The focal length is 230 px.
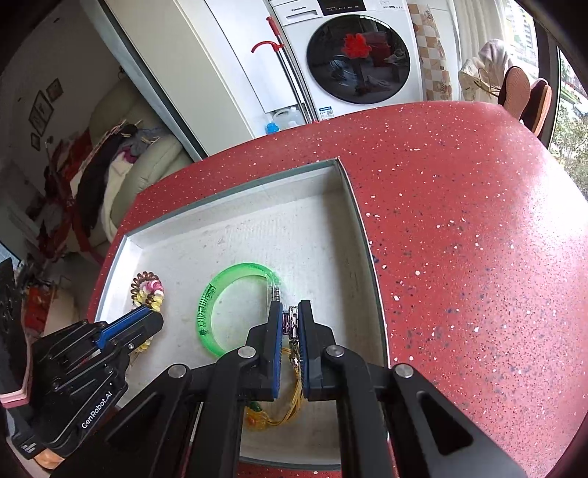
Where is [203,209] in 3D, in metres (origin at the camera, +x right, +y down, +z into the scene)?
(-0.088, -0.043, 0.222)

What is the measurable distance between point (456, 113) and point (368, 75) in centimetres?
86.1

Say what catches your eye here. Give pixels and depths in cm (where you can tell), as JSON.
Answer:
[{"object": "red counter", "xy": [459, 239], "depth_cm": 13.6}, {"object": "green bangle", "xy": [220, 305]}]

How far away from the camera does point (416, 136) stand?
21.0cm

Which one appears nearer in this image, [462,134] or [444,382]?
[444,382]

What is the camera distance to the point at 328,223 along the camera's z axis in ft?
0.603

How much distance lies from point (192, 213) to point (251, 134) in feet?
2.656

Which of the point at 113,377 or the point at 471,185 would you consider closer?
the point at 113,377

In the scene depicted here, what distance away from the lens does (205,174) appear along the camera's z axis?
1.083 feet

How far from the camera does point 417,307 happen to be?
126 mm

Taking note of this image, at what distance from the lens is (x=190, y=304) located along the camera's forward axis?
0.188m

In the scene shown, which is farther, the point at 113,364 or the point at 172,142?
the point at 172,142

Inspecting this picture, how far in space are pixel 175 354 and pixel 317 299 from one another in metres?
0.131

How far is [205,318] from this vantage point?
0.164m

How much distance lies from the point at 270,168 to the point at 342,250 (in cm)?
15.4

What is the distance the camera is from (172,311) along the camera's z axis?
192 mm

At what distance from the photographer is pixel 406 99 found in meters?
0.848

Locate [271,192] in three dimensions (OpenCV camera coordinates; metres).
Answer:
(-0.016, -0.055, 0.205)
